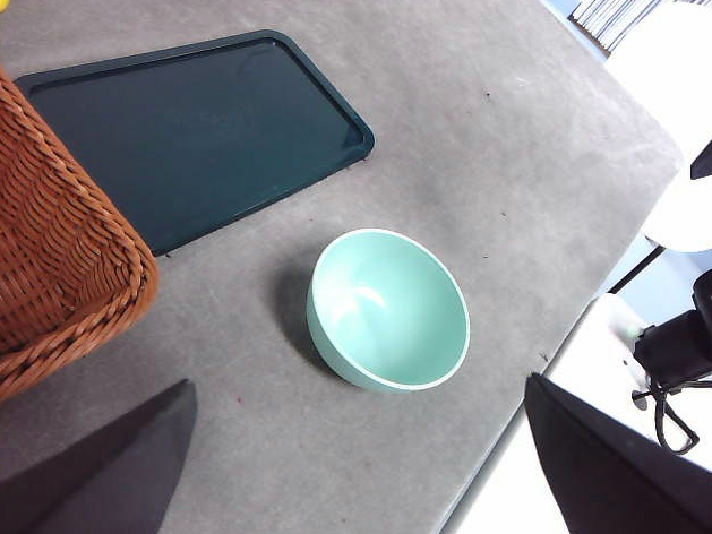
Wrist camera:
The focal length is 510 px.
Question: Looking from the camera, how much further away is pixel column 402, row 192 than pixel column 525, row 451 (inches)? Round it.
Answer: 4 inches farther.

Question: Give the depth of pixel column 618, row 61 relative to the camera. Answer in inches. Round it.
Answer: The depth is 47 inches.

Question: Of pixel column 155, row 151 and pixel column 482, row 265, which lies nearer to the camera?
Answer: Pixel column 155, row 151 is closer to the camera.

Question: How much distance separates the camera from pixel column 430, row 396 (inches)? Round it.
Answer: 15 inches from the camera.

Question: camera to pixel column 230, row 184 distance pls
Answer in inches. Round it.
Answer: Roughly 16 inches from the viewpoint.

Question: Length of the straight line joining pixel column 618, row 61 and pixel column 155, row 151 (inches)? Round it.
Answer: It's about 46 inches.

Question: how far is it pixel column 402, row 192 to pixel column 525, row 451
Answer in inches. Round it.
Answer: ~10 inches

